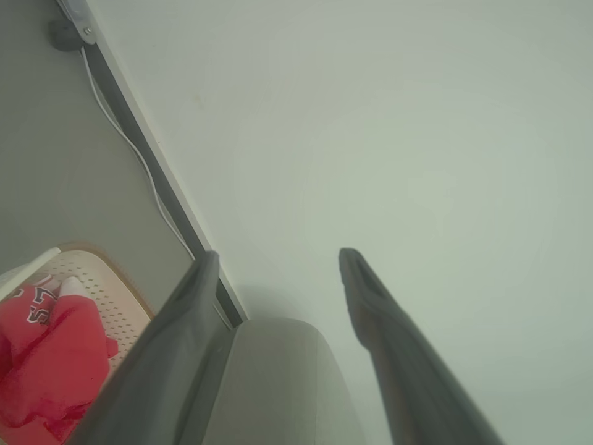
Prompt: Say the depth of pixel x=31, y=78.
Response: About 20.7 in

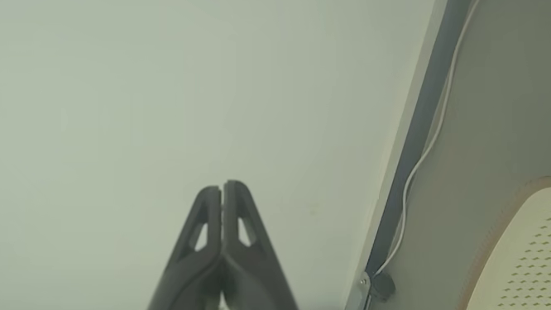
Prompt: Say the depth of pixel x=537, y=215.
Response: About 19.2 in

